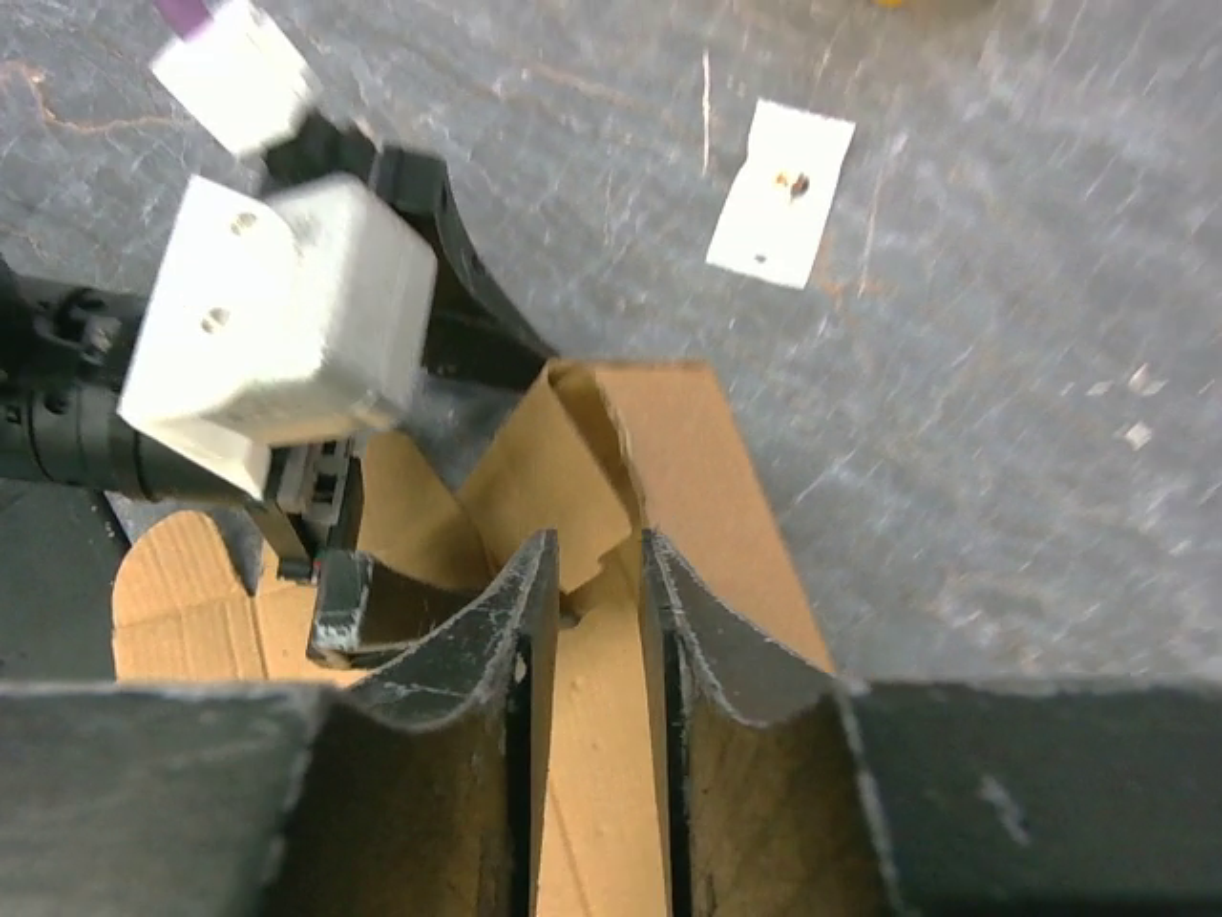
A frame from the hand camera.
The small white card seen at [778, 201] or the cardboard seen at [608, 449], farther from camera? The small white card, it's more distant.
